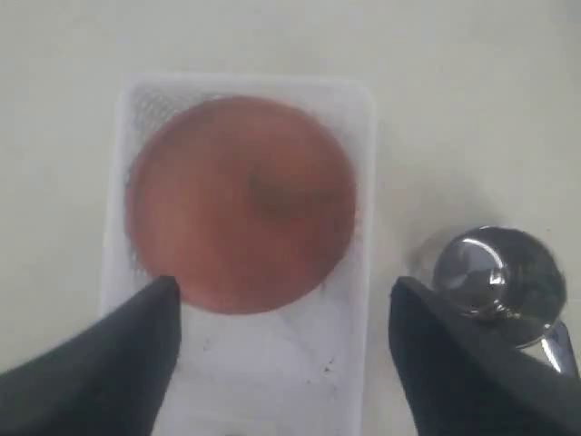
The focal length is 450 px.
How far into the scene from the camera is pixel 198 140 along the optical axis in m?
0.272

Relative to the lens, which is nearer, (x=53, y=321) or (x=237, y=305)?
(x=237, y=305)

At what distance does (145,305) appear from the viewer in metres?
0.095

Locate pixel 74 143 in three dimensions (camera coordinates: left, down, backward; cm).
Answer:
(16.9, -4.3, -35.4)

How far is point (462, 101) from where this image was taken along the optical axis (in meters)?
0.318

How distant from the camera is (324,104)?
1.081ft

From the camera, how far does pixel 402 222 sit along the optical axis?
0.318 meters

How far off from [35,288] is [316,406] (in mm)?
229

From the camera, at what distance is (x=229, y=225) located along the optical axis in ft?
0.913

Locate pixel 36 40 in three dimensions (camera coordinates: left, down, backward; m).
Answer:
(0.206, -0.128, -0.367)

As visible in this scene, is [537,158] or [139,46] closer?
[537,158]

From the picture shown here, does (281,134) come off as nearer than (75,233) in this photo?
Yes

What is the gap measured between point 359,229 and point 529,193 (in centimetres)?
11.7

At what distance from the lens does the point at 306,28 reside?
33.8cm

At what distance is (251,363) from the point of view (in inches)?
12.76

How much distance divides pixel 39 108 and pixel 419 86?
296 mm

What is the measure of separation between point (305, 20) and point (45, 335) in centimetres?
30.8

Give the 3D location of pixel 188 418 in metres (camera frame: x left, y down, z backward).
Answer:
(0.073, 0.160, -0.327)

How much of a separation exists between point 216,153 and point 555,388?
0.758 ft

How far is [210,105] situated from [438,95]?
0.163 metres

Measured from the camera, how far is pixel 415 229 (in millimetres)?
316
